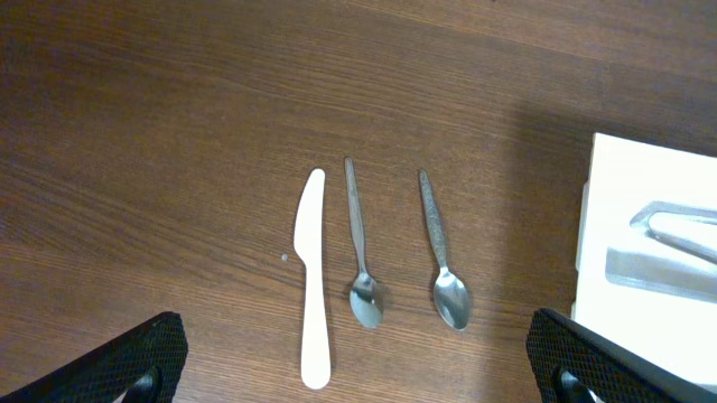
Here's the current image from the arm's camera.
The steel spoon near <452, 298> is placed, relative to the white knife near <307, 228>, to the right in this shot.
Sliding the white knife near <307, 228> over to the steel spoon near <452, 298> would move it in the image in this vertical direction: down.
